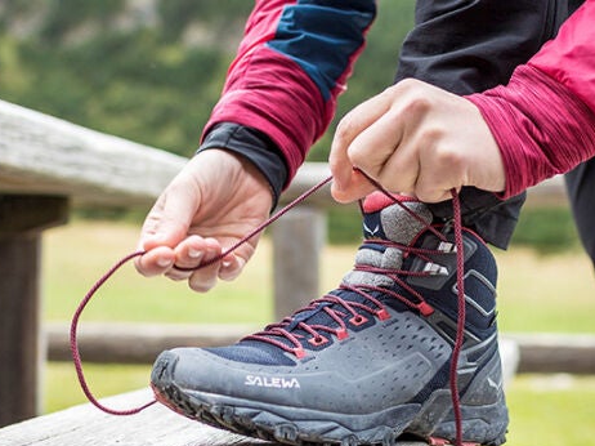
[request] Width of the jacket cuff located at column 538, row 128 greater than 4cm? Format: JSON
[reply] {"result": true}
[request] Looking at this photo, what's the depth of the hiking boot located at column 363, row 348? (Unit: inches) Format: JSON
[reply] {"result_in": 46.8}
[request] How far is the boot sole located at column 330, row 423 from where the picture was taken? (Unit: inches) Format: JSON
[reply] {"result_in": 44.8}
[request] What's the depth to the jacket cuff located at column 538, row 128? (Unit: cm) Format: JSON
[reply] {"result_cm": 111.1}
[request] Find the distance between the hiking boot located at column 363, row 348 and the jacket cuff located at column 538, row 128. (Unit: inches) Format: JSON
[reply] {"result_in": 9.0}
